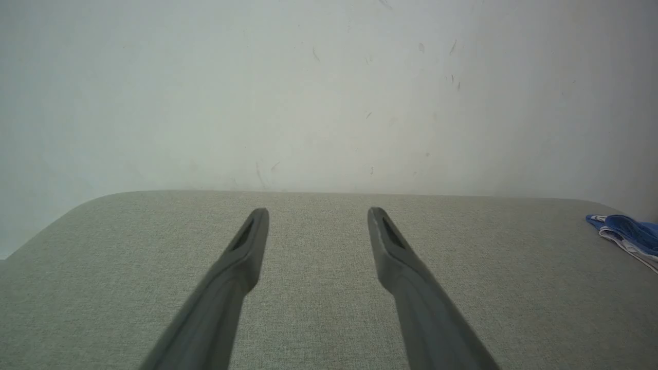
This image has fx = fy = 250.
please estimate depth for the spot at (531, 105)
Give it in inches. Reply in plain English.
Along the camera's viewing axis, the spot at (531, 105) is 22.0 inches out.
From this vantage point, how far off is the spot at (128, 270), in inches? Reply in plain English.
From where the picture was taken, the spot at (128, 270) is about 10.8 inches away.
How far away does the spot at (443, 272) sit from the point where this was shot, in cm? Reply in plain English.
From the viewpoint of this photo, the spot at (443, 272) is 28.5 centimeters away.
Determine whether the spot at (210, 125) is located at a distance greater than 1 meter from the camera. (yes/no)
no
